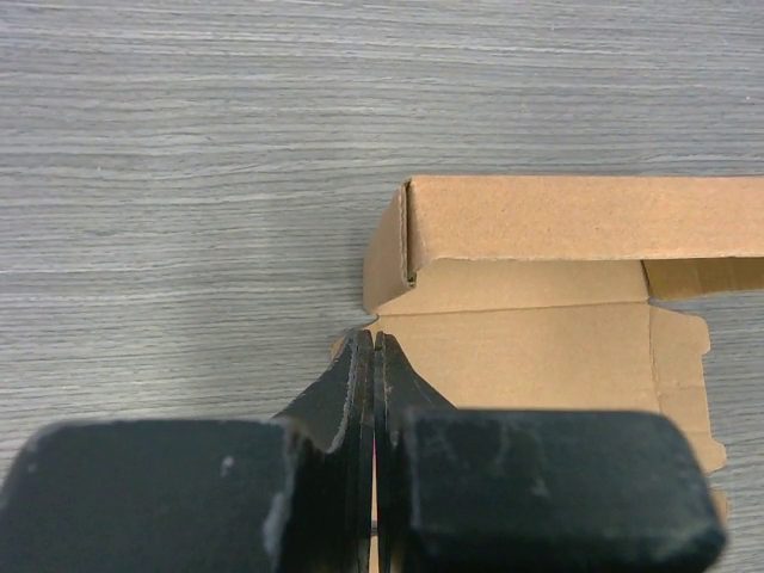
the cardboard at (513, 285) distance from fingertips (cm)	8.0
